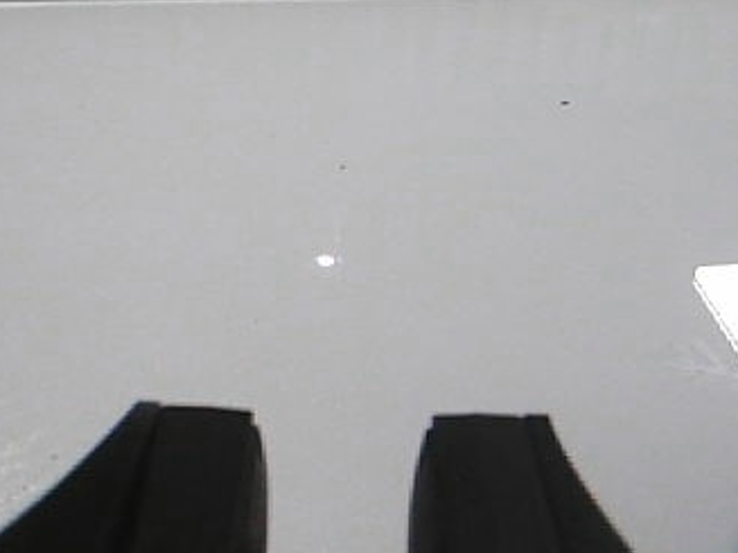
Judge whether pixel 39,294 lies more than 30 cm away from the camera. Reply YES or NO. YES
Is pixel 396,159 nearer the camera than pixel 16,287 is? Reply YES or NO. NO
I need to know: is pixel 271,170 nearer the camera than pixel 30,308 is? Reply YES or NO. NO
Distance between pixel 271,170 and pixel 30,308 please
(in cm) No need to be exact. 17 cm
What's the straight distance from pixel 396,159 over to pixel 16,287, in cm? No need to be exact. 23 cm
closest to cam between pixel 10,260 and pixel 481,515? Pixel 481,515
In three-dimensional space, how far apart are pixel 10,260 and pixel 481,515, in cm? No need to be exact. 48 cm
